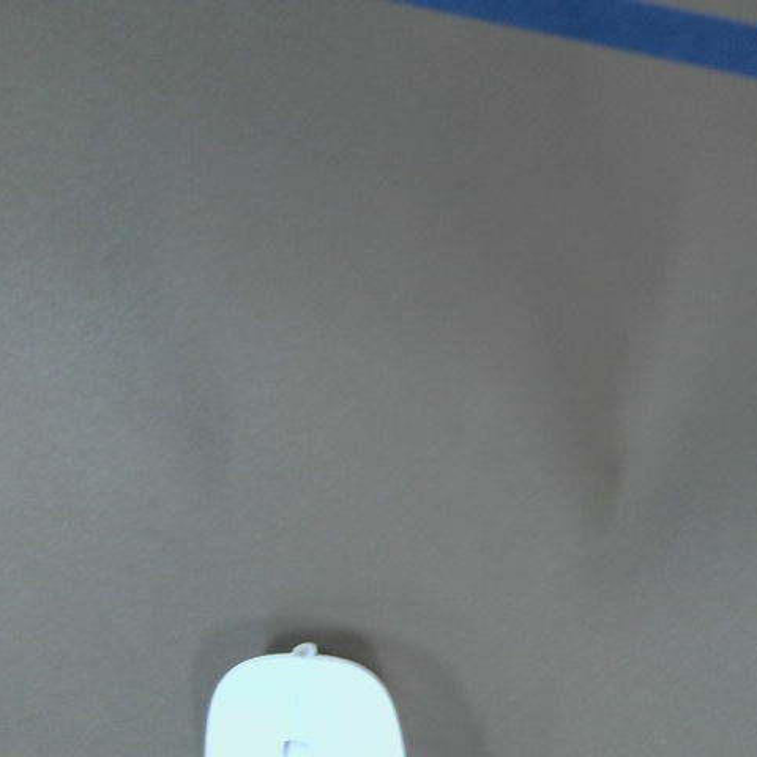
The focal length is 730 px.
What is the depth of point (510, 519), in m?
0.192
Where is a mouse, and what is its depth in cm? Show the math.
Location: (305, 702)
Opposite edges: (212, 699), (391, 699)
Apparent size = 391 - 212 = 179 px
True size: about 5.1 cm
Distance = focal length * true size / apparent size = 730 * 5.1 / 179 = 20.8 cm
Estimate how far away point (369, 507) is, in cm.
19.6
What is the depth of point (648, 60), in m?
0.158
